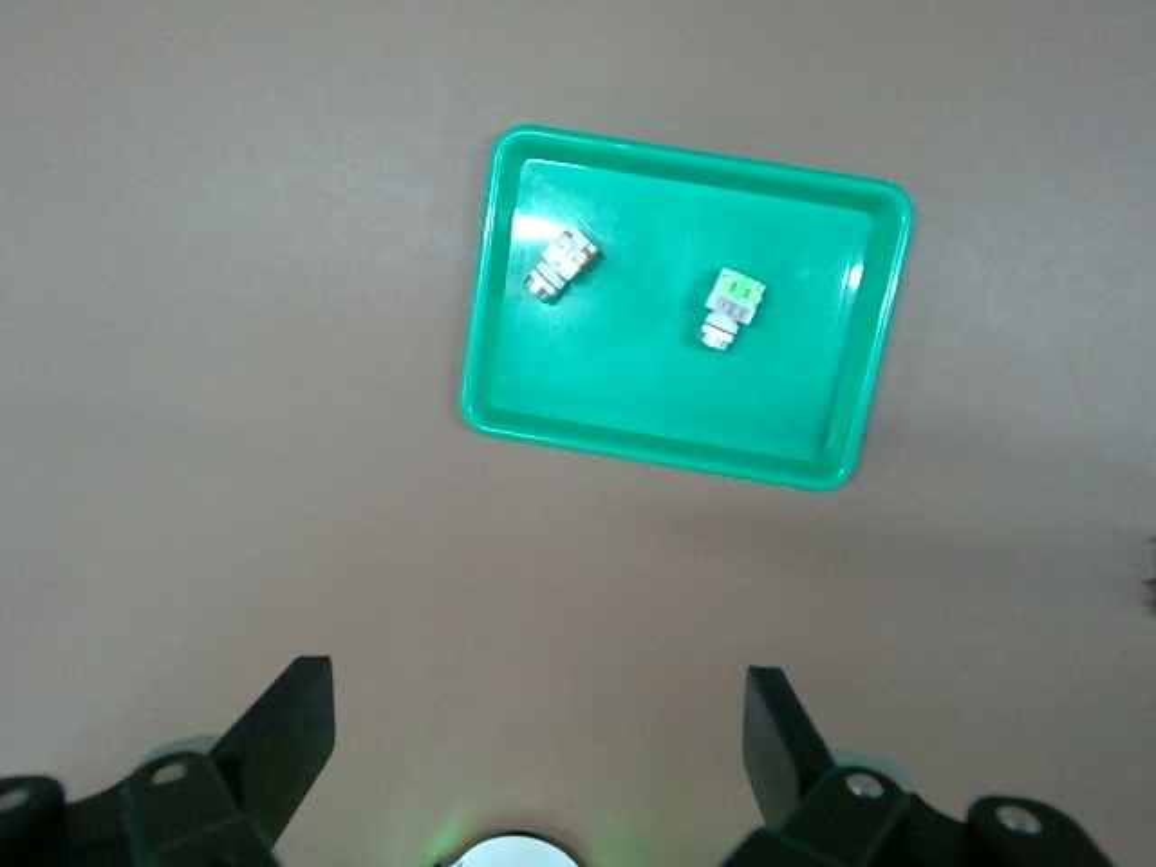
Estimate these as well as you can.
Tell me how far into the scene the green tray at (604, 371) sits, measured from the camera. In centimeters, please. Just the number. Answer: 60.7
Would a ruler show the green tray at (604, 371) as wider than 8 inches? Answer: Yes.
